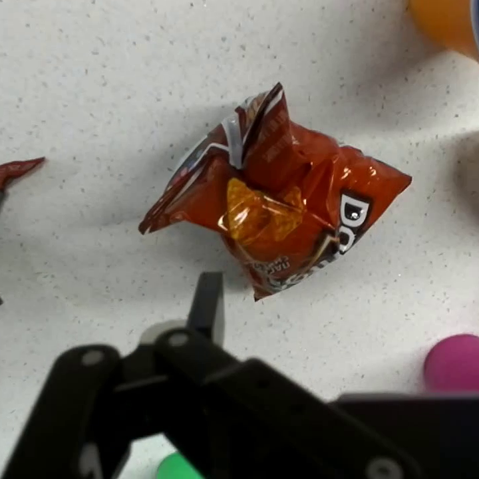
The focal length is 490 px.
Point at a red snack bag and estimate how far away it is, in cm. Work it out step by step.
Location: (299, 193)
Edge pixels: (195, 147), (344, 254)
Size in pixels = √((344 − 195)² + (254 − 147)²) = 183 px
True size ≈ 10.2 cm
Depth = focal length × true size / size in pixels = 490 × 10.2 / 183 = 27.3 cm
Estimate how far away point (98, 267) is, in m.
0.343
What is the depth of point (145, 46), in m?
0.285
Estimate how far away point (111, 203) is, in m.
0.324
